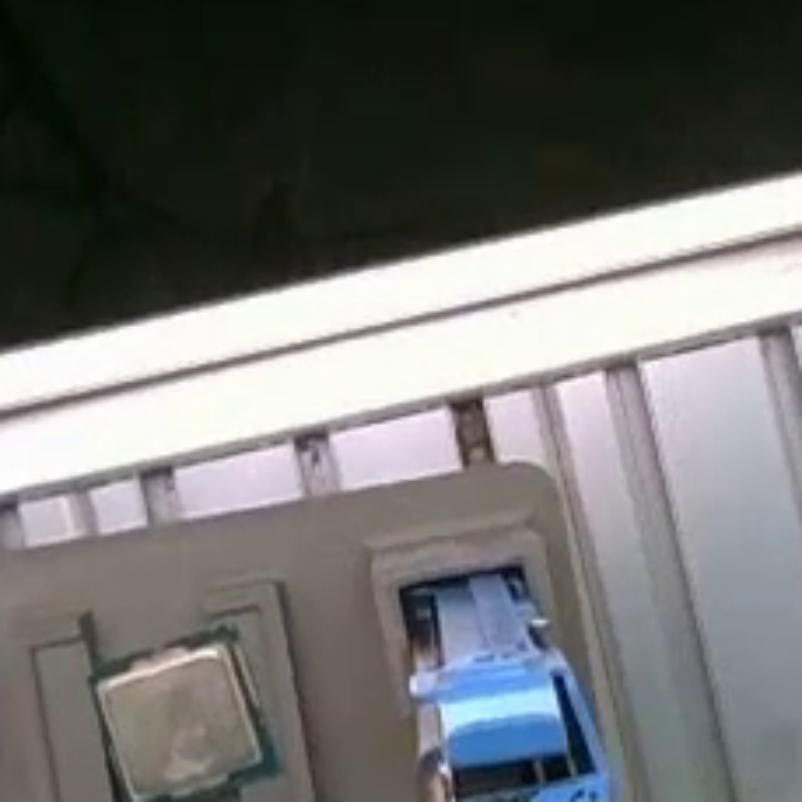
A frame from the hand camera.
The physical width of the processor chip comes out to 3.5 cm.
